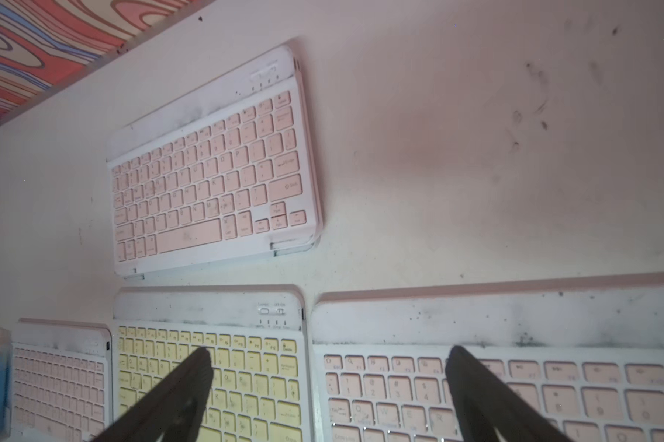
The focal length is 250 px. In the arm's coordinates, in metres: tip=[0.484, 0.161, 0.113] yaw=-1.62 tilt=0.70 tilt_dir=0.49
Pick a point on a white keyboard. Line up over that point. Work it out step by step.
White keyboard: pixel (215, 194)
Spot straight below the gripper: (379, 312)
Error right in the image ~ -0.144 m
Error up in the image ~ 0.088 m
Image right, in the arm's axes = (cos(yaw), sin(yaw)) = (cos(-1.62), sin(-1.62)) = (-0.049, -0.999)
Image up, in the arm's axes = (-sin(yaw), cos(yaw)) = (0.999, -0.049)
Move = error right * image right + error up * image up = -0.144 * (-0.049, -0.999) + 0.088 * (0.999, -0.049) = (0.095, 0.140) m
Goal = tip + move = (0.484, 0.161) + (0.095, 0.140) = (0.579, 0.301) m
Distance to move = sqrt(0.095**2 + 0.140**2) = 0.169 m
Lined up to begin with (within 0.02 m)? 0.169 >= 0.02, so no
